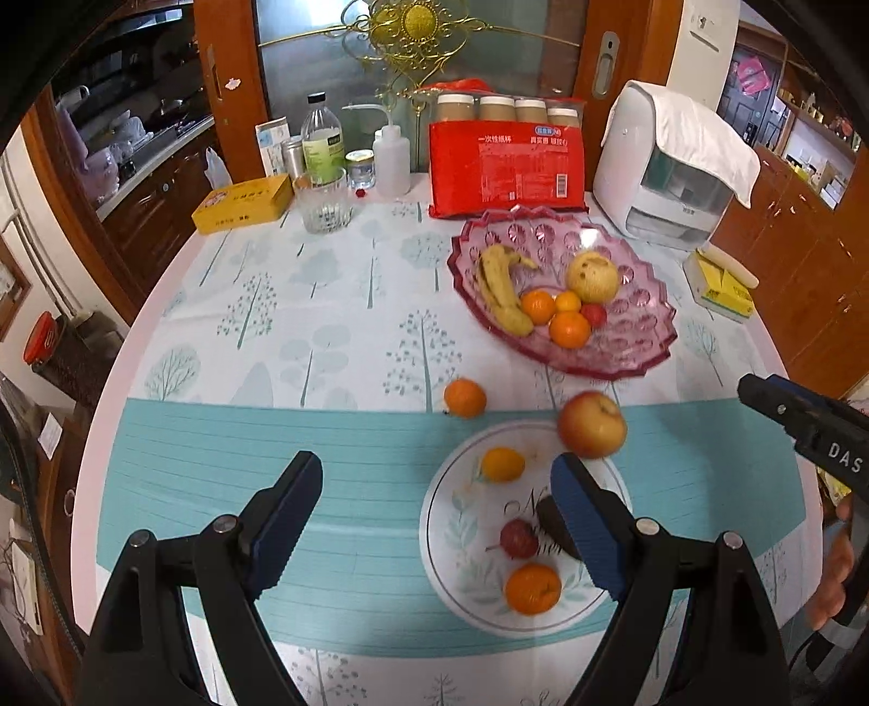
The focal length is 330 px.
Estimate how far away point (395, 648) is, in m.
0.202
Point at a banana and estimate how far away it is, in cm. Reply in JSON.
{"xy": [502, 290], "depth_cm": 32.8}
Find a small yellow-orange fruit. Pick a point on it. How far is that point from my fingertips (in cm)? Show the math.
Where the fingertips would meet: at (431, 455), depth ≈ 13.1 cm
Small yellow-orange fruit: at (503, 464), depth ≈ 26.9 cm
Forward = object depth - fingertip depth = 26.9 - 13.1 = 13.8 cm
Right of the fingertips ≈ 6.0 cm
Down from the fingertips ≈ 4.6 cm
Distance = sqrt(forward^2 + right^2 + down^2) = sqrt(13.8^2 + 6.0^2 + 4.6^2) = 15.7 cm
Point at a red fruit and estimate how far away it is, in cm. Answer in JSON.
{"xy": [518, 537], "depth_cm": 23.1}
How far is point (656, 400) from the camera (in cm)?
33.3
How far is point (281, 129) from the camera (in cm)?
48.2
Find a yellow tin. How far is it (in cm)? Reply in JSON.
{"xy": [244, 203], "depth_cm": 46.4}
